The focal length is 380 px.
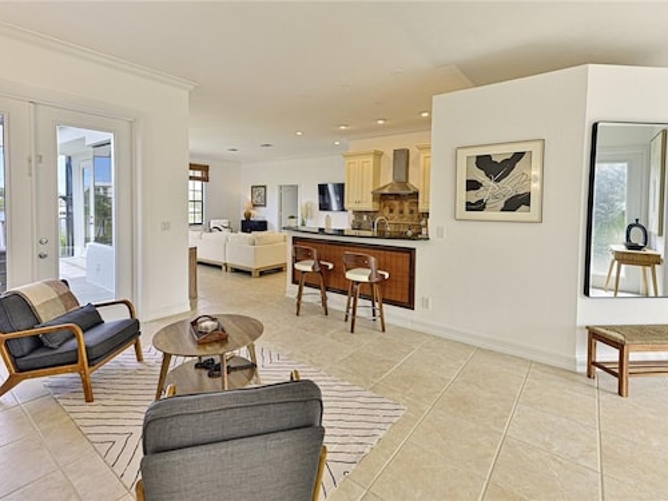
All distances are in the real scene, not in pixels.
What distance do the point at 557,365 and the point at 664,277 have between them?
117cm

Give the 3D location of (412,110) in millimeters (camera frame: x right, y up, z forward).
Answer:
(1167, 2113, 5744)

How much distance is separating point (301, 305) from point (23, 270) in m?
3.01

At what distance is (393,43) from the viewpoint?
3.42 m

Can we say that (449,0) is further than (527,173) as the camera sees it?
No

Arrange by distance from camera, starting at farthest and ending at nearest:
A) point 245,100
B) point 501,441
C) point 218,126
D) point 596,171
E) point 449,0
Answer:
point 218,126 > point 245,100 > point 596,171 > point 449,0 > point 501,441

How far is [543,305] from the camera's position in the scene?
11.5 feet

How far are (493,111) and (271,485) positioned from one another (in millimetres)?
3668

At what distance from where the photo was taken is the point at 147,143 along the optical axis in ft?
13.6

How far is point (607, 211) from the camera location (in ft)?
10.8

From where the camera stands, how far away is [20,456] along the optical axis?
1.98 metres

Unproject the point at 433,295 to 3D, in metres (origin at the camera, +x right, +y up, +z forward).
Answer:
(1.08, -0.50, 4.19)

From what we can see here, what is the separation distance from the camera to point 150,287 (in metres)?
4.34

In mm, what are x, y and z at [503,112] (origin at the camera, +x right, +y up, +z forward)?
(1577, 1290, 3612)

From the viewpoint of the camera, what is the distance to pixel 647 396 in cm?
289

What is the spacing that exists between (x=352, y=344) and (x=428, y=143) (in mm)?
4439

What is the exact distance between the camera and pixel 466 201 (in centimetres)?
387

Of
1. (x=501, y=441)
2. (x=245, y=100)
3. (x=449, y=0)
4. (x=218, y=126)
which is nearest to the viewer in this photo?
(x=501, y=441)

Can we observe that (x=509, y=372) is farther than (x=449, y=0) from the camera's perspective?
Yes

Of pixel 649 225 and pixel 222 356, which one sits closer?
pixel 222 356

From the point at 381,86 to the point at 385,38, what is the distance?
1.32m

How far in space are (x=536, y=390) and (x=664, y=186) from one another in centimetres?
206

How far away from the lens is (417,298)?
4.33m
